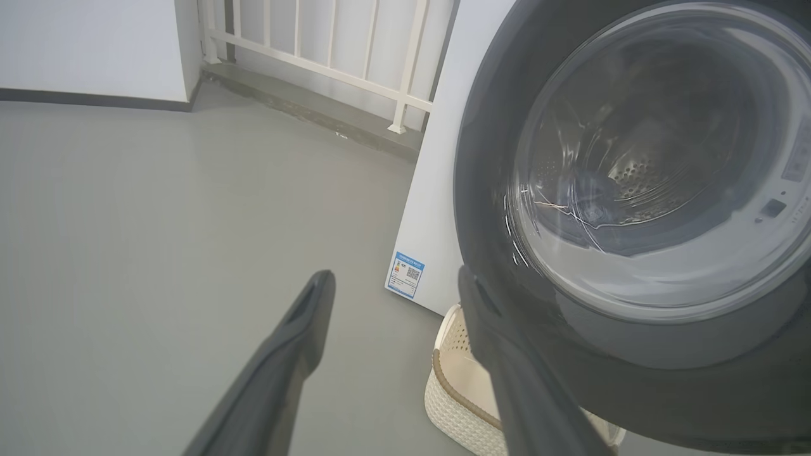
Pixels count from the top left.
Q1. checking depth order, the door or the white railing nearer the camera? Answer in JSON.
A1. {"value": "door"}

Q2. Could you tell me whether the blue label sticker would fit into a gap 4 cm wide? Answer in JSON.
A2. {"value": false}

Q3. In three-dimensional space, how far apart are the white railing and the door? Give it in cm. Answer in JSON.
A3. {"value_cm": 102.7}

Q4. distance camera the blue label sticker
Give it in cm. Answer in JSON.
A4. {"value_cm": 66.5}

